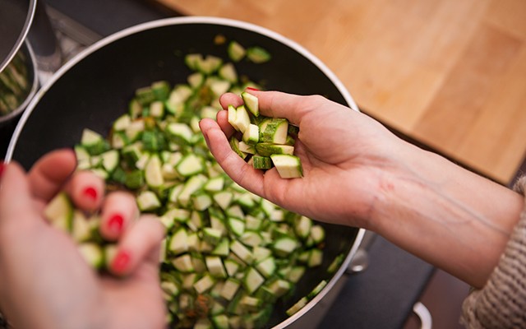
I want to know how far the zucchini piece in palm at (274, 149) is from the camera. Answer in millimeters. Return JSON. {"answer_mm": 572}
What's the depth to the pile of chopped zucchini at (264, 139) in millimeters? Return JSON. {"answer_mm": 582}
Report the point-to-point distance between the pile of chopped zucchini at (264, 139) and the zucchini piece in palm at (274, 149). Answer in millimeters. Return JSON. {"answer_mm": 15}
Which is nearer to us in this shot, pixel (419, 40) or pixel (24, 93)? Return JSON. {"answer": "pixel (24, 93)"}
